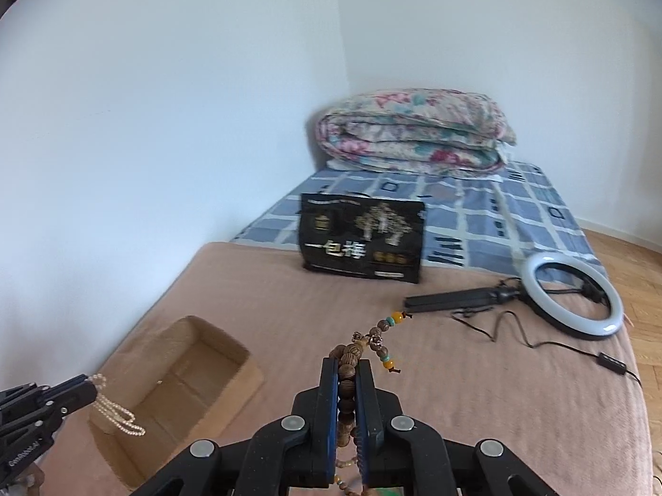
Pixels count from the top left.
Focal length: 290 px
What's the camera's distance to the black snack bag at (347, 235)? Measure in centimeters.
Around 53.0 cm
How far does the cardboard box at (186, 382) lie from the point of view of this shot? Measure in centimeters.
Around 39.6 cm
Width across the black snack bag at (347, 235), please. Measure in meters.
Around 0.149 m
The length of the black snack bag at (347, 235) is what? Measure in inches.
Around 9.2 in
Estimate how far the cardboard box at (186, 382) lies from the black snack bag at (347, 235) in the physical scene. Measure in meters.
Around 0.378 m
